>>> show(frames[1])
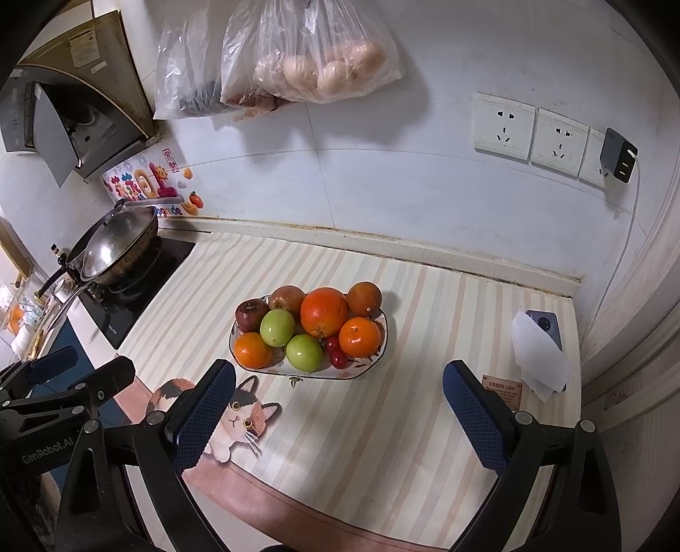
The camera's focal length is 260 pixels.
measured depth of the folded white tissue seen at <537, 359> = 31.2 cm
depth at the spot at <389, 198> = 44.3 cm
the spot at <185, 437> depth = 6.5 cm
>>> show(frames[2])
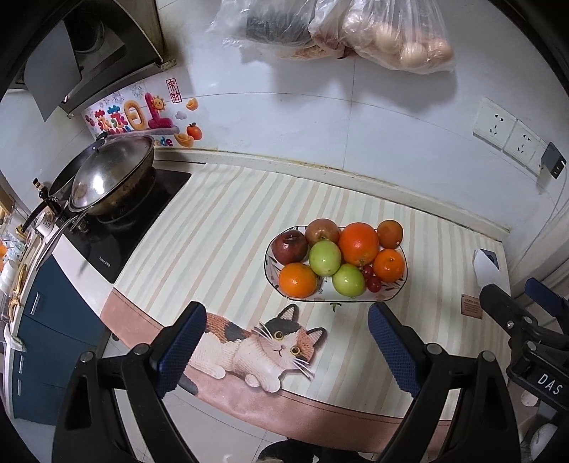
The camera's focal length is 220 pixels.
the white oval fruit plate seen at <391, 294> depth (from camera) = 35.0 cm
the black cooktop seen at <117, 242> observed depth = 47.8 cm
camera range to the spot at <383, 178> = 47.6 cm
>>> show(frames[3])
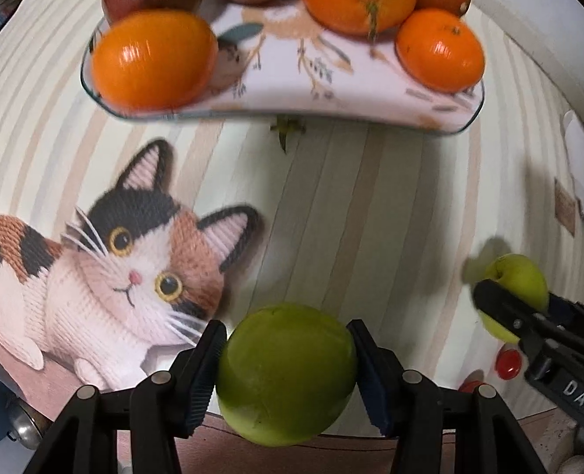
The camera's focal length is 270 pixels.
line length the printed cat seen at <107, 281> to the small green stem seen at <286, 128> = 13.6 cm
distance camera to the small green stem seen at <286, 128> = 14.4 cm
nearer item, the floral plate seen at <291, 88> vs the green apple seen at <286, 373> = The green apple
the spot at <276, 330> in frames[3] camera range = 8.6 cm
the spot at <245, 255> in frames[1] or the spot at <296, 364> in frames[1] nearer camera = The spot at <296, 364> in frames[1]
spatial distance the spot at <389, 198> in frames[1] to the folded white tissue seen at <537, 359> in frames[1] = 37.3 cm
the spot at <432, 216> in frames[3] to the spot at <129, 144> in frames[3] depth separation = 2.2 cm
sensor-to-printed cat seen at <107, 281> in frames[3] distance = 12.6 cm
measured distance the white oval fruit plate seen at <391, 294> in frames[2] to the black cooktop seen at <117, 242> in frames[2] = 67.8 cm
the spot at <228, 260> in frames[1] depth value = 62.5 cm
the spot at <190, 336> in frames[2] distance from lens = 9.0 cm
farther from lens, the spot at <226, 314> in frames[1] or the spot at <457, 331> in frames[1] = The spot at <226, 314> in frames[1]
